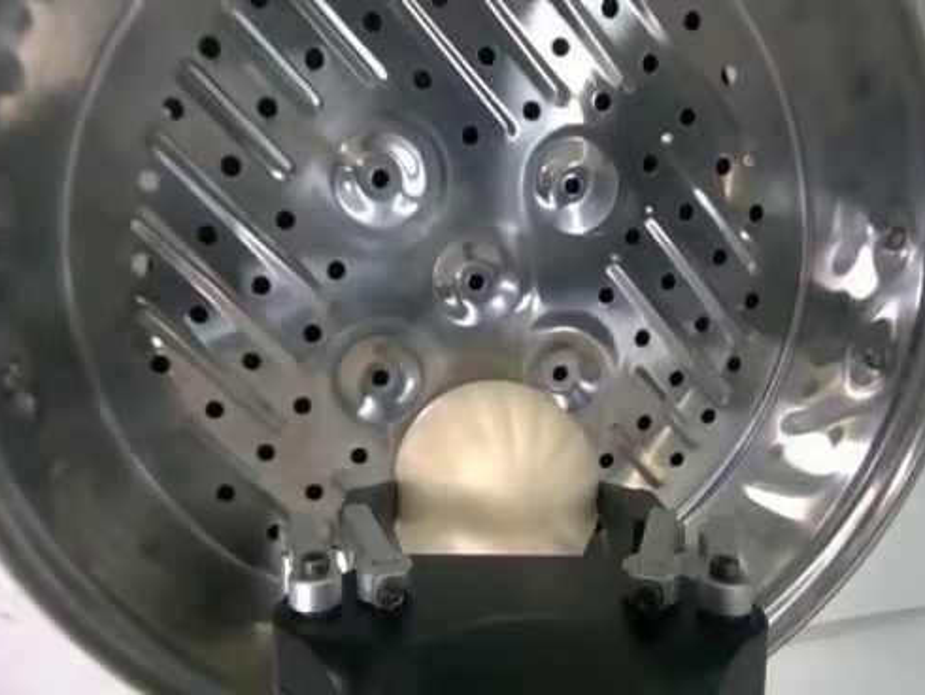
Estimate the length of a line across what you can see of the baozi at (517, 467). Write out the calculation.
Physical span ≈ 7.6 cm
Opposite edges: (395, 467), (599, 467)
Span in pixels = 599 − 395 = 204 px
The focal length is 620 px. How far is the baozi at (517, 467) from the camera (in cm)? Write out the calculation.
Distance = focal length × physical span ÷ span in pixels = 620 × 7.6 ÷ 204 = 23.1 cm
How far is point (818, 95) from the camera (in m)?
0.213
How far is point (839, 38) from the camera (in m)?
0.198
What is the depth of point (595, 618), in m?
0.141
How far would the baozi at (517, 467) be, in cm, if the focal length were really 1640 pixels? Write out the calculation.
Distance = focal length × physical span ÷ span in pixels = 1640 × 7.6 ÷ 204 = 61.1 cm
